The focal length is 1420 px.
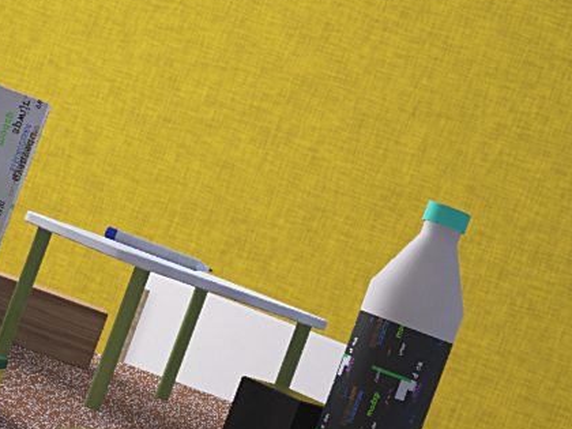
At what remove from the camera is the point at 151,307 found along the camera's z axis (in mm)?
2288

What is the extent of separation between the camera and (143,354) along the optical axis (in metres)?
2.282

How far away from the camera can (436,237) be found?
0.961 meters

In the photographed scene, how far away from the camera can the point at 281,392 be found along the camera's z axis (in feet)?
3.209

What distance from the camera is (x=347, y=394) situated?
94.5 cm

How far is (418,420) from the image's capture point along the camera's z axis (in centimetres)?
94.9

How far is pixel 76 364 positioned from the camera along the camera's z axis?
115.6cm

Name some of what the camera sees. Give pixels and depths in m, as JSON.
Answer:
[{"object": "bottle", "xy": [394, 364], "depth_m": 0.937}]

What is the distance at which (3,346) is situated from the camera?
3.404ft
